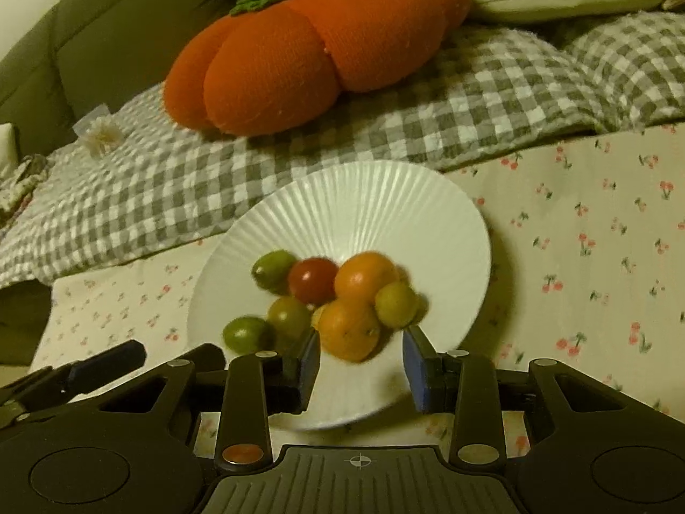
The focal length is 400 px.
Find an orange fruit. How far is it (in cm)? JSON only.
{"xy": [347, 325], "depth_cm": 21.3}
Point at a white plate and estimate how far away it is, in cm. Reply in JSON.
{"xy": [404, 211], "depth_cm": 28.6}
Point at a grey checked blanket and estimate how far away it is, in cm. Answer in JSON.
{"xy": [496, 90], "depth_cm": 32.8}
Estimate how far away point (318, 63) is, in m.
0.31
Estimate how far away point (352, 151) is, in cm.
34.8
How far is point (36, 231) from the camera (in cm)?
47.9
